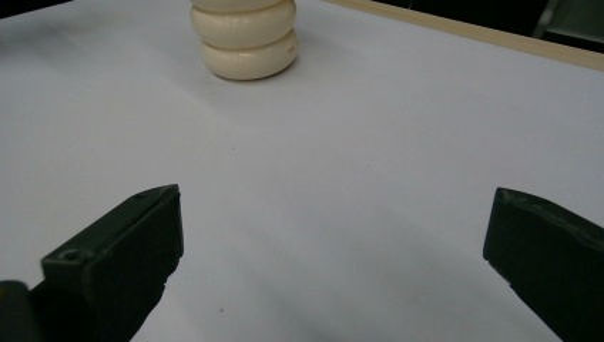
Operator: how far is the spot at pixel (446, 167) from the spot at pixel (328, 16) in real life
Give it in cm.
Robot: 30
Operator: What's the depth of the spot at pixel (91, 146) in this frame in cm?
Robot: 26
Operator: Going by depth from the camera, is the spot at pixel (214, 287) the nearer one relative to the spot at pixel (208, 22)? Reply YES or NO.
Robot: YES.
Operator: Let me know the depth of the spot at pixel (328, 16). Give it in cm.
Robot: 42
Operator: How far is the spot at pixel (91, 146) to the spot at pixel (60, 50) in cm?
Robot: 23
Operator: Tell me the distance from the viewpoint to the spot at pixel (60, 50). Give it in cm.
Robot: 39
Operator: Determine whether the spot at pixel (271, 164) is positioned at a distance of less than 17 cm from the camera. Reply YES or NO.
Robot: NO.
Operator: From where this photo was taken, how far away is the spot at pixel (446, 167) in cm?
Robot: 22
